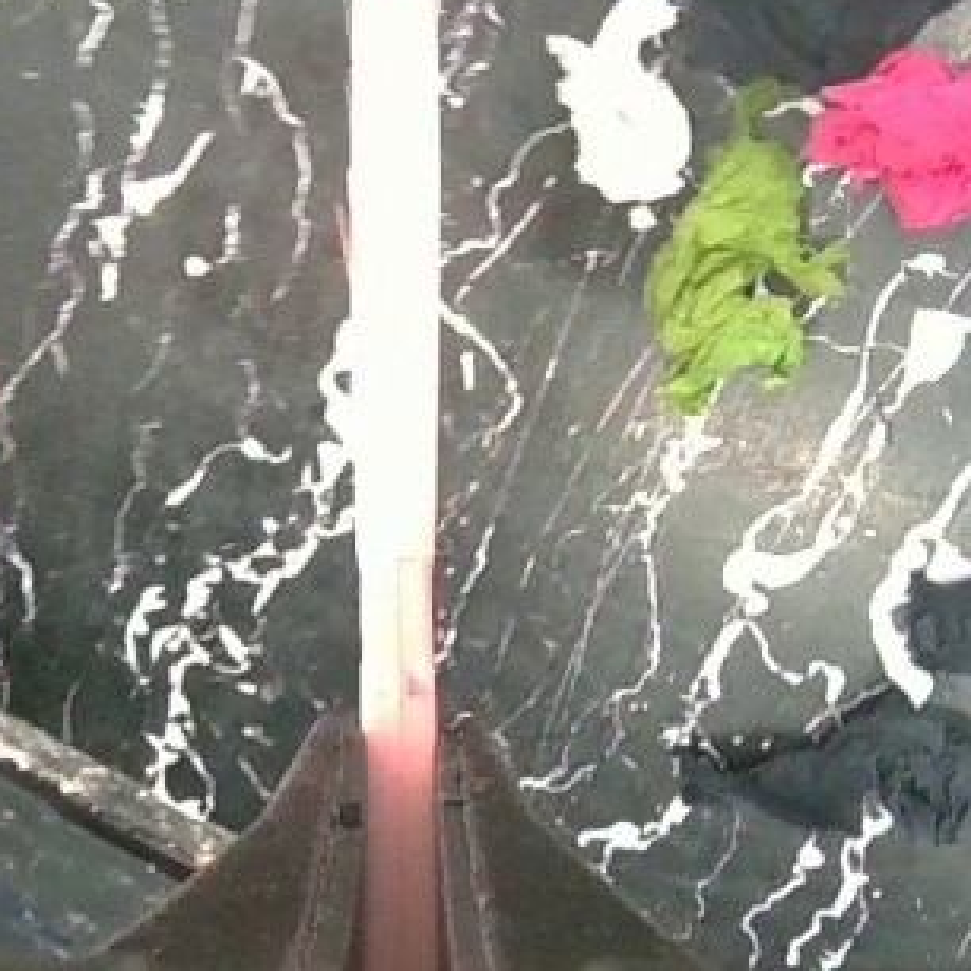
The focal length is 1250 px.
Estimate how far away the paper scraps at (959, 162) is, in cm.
26.8
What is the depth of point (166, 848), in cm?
48.8
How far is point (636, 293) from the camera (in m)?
0.332
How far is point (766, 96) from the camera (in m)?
0.302
